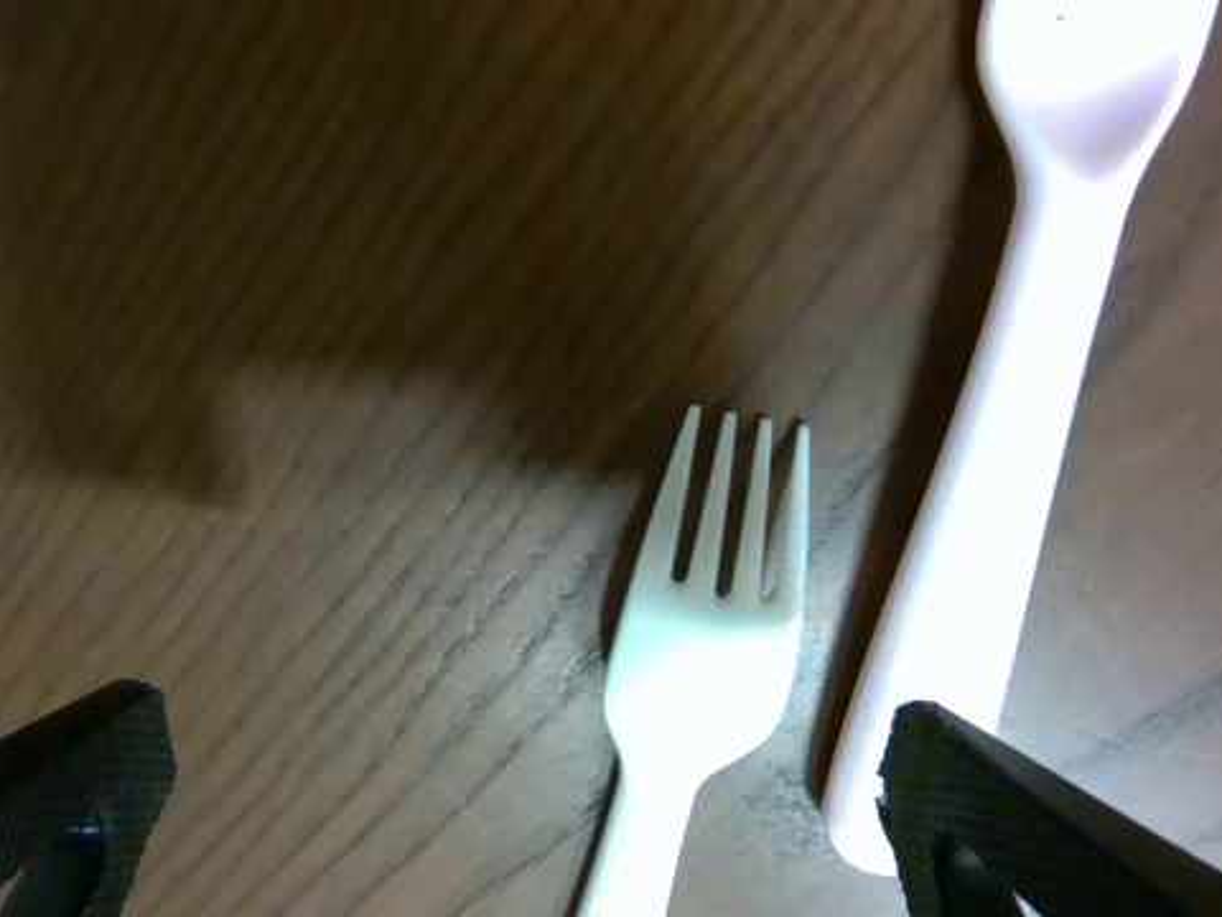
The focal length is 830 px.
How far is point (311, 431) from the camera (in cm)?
12.0
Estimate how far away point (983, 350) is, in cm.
11.0
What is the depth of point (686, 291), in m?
0.111
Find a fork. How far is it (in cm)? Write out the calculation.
Pixel: (706, 650)
Edge pixels: (612, 658), (791, 684)
Size in the image = √((791 - 612)² + (684 - 658)²) = 181 px
Actual size ≈ 2.5 cm
Distance = focal length · actual size / size in the image = 830 · 2.5 / 181 = 11.5 cm
